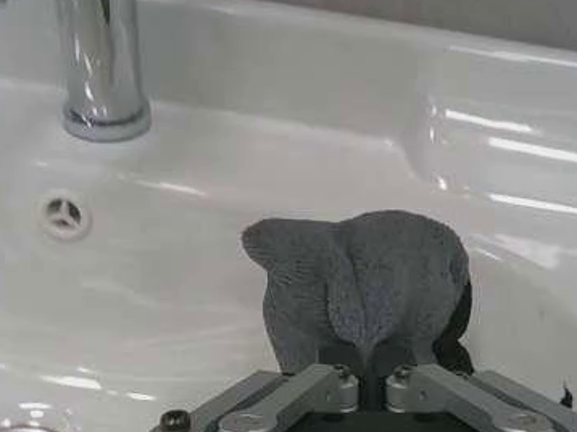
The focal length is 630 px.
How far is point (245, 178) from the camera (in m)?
0.356
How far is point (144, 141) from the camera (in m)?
0.365
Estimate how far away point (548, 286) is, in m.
0.313
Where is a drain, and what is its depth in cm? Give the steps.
Pixel: (66, 220)
Edge pixels: (39, 216), (89, 216)
Span in pixels = 89 − 39 = 50 px
Physical span ≈ 2.7 cm
Distance from the camera = focal length × physical span / span in pixels = 630 × 2.7 / 50 = 34.0 cm
